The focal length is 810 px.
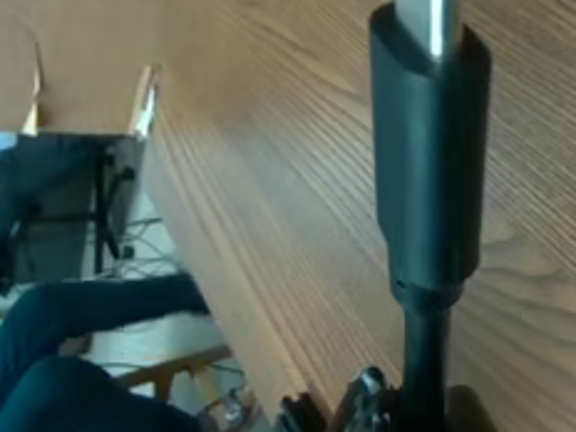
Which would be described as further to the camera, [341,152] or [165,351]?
[165,351]

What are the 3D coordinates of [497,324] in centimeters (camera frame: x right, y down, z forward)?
(10.2, 5.2, 38.4)

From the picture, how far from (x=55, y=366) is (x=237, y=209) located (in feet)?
4.704

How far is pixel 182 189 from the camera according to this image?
77.8 centimetres

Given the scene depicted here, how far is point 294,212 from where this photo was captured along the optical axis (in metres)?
0.573

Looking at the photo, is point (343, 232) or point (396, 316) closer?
point (396, 316)

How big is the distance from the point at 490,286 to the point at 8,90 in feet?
1.848

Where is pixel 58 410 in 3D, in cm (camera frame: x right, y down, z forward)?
(-48.5, 41.9, 193.6)

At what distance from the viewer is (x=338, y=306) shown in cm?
52.2

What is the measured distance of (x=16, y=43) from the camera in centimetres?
77.6

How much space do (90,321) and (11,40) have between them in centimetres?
160.2

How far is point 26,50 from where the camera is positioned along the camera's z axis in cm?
78.4

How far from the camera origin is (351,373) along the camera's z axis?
20.17 inches

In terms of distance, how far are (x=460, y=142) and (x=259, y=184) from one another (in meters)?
0.546

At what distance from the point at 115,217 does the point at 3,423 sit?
6.667 ft

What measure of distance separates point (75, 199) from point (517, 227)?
3619 millimetres

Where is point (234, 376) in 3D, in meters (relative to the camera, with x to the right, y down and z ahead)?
(-0.136, 0.451, 2.430)

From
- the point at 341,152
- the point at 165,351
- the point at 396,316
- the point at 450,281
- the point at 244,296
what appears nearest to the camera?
the point at 450,281

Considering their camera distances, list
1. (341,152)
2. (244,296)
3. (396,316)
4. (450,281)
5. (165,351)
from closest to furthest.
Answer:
(450,281) → (396,316) → (341,152) → (244,296) → (165,351)

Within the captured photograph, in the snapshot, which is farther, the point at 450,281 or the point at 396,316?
the point at 396,316

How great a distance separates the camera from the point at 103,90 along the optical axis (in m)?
0.835

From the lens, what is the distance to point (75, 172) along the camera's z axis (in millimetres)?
3781

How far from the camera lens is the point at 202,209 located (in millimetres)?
733
